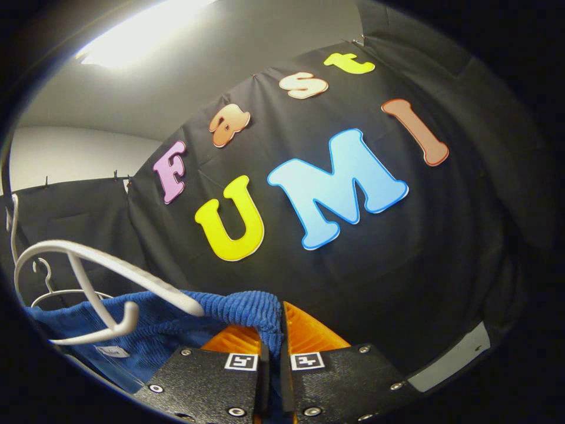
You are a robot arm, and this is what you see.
In this picture, how far from the camera is point [322, 192]? Give it in cm. Number only. Answer: 54.4
Tell me the distance from the viewpoint to point [198, 145]. Give it in cm. Number only. Answer: 79.9
depth of point [409, 312] relative to point [218, 344], how much more
Give it in cm. Number only. Answer: 33.9
Distance of point [279, 197] from the lens? Give it in cm. Number only. Answer: 60.2
depth check: point [262, 323] vs point [186, 105], which is farther Answer: point [186, 105]
